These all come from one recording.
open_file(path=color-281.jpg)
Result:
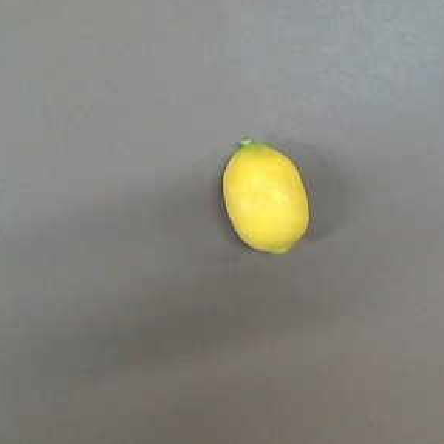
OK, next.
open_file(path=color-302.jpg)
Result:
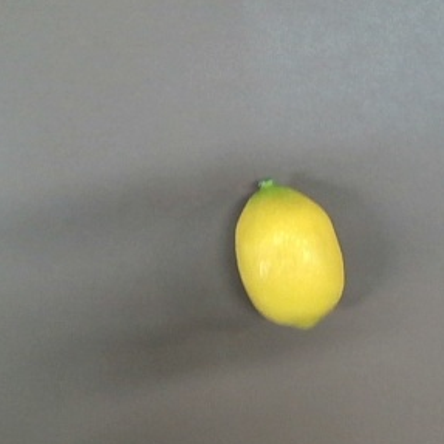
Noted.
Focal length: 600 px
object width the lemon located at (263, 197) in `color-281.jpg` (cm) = 7.1
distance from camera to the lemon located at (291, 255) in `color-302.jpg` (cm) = 33.7
